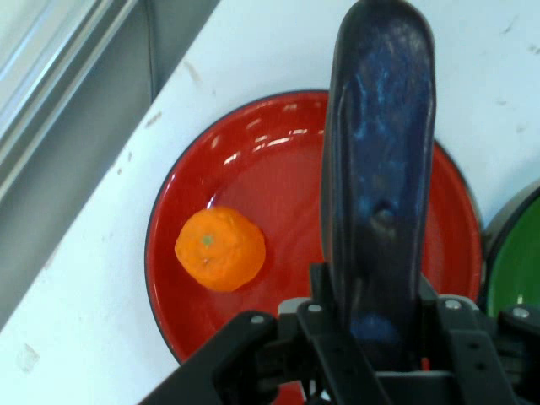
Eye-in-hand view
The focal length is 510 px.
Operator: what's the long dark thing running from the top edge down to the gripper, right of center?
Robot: A dark purple eggplant
Operator: Does the eggplant at [380, 170] sit beyond the 10 inches mark from the camera?
Robot: no
Operator: For this image, determine the depth of the surface at [280, 186].
Robot: 16.4 inches
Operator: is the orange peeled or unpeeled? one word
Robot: Unpeeled
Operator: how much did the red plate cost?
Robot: Can't tell the plate's price from a photo.
